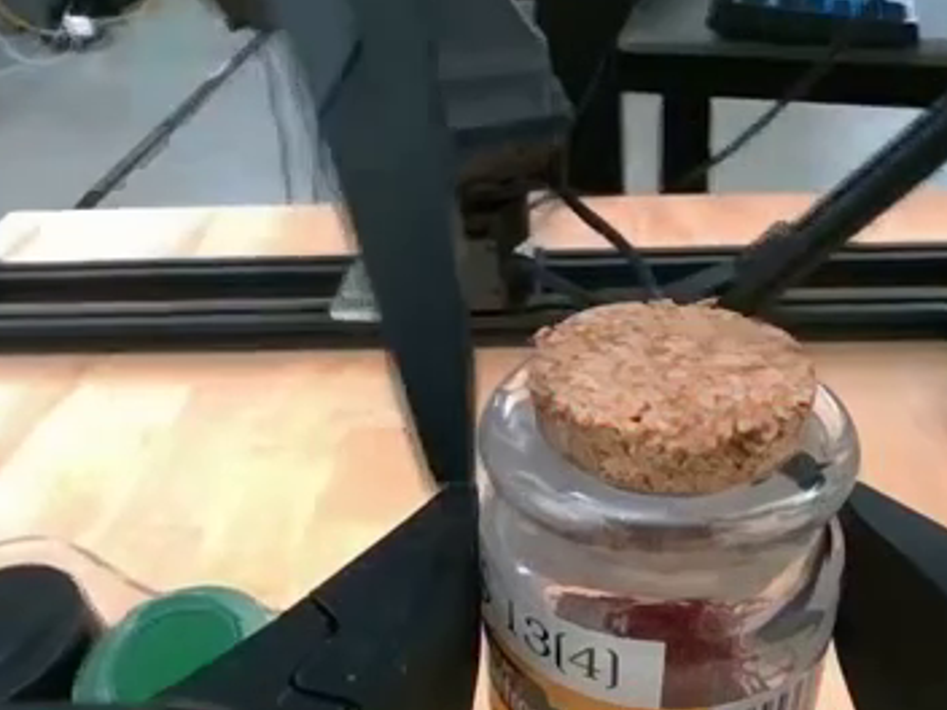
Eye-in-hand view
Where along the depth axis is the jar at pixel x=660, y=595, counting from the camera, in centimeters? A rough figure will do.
~9 centimeters
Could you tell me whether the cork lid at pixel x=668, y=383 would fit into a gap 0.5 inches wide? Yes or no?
No
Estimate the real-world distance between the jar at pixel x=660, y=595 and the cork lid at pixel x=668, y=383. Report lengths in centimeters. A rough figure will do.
~2 centimeters
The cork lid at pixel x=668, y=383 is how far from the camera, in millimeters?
~91 millimeters
